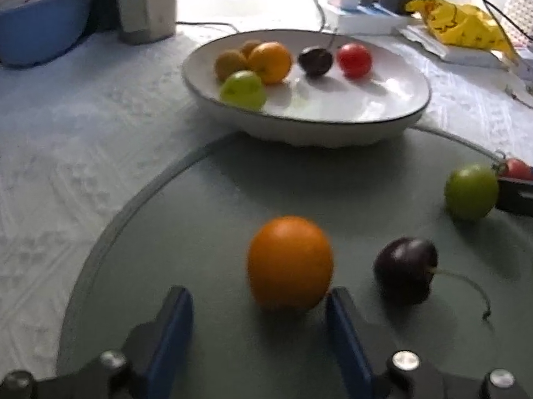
* **line length the white plate seen at <385, 92> to the green fruit seen at <470, 188>:** 125 mm
* **the orange seen at <290, 263> range from camera:** 111 mm
* **the orange seen at <290, 263> width, estimated:** 30 mm
